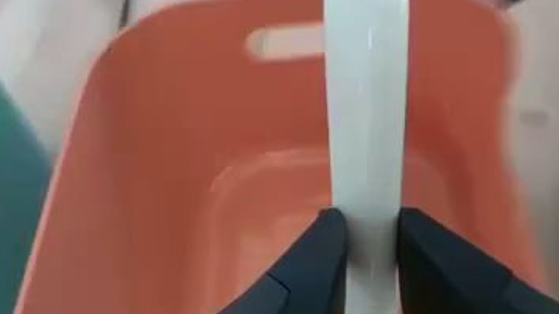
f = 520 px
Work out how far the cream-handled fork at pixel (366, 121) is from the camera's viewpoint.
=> The estimated depth of the cream-handled fork at pixel (366, 121) from the camera is 10 centimetres.
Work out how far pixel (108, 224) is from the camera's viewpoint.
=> The estimated depth of pixel (108, 224) from the camera is 23 centimetres.
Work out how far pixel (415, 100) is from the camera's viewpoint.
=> The estimated depth of pixel (415, 100) from the camera is 28 centimetres.
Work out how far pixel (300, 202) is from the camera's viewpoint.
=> The estimated depth of pixel (300, 202) from the camera is 31 centimetres.
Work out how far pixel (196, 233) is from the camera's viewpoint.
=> The estimated depth of pixel (196, 233) from the camera is 30 centimetres.
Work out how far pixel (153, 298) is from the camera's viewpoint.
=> The estimated depth of pixel (153, 298) from the camera is 26 centimetres.
